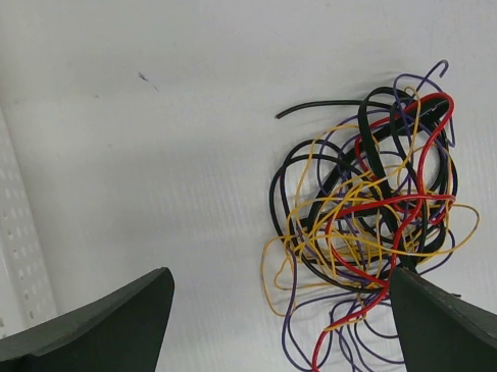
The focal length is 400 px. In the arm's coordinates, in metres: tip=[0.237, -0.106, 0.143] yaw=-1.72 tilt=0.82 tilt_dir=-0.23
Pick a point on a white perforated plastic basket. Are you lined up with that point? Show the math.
White perforated plastic basket: pixel (3, 294)
Where the gripper would land if lowered straight down: (266, 243)
Error right in the image ≈ -0.127 m
Error up in the image ≈ -0.014 m
Image right, in the arm's axes = (cos(yaw), sin(yaw)) = (cos(-1.72), sin(-1.72)) = (-0.149, -0.989)
Image up, in the arm's axes = (-sin(yaw), cos(yaw)) = (0.989, -0.149)
Move = error right × image right + error up × image up = -0.127 × (-0.149, -0.989) + (-0.014) × (0.989, -0.149) = (0.005, 0.128) m
Goal = tip + move = (0.237, -0.106) + (0.005, 0.128) = (0.242, 0.022) m
Length of the move = √(0.005² + 0.128²) = 0.128 m
Lined up (within 0.02 m)? 0.128 ≥ 0.02, so no
